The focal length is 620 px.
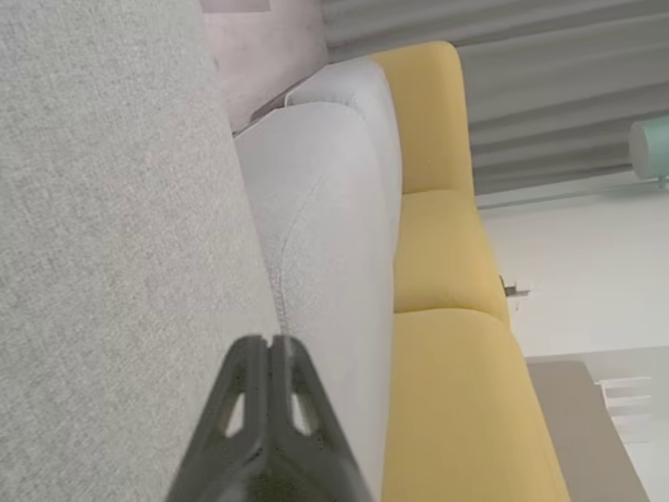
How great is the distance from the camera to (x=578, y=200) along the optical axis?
3393 millimetres

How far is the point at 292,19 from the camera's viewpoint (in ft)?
8.736

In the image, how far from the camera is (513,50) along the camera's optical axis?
3.538m

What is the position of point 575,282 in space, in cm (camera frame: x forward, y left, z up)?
(248.4, -91.9, -12.7)

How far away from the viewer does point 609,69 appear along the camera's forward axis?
3.523m

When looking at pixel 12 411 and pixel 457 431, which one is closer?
pixel 12 411

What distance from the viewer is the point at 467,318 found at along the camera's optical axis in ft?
5.562

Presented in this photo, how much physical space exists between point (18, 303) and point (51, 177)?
48 millimetres

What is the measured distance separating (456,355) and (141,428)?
1353mm

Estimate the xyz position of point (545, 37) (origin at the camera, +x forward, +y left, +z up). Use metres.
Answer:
(3.498, -1.097, 1.115)

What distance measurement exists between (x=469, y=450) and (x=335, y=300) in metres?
0.563

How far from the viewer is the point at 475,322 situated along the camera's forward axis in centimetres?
167.8

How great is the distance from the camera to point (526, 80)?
3.587 metres

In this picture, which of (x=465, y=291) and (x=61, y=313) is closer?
(x=61, y=313)

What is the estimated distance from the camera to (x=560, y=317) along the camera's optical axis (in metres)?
2.248

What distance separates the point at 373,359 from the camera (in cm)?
101.5

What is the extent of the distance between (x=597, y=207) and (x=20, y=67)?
3.376 metres

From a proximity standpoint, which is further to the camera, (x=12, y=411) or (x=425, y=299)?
(x=425, y=299)

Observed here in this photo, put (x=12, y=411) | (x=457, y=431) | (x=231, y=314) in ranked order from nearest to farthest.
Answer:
(x=12, y=411), (x=231, y=314), (x=457, y=431)

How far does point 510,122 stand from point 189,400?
3645 millimetres

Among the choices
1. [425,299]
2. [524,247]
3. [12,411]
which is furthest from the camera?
[524,247]

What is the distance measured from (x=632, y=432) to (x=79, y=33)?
84.24 inches

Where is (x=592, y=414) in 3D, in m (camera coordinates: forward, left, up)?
(1.714, -0.693, -0.445)
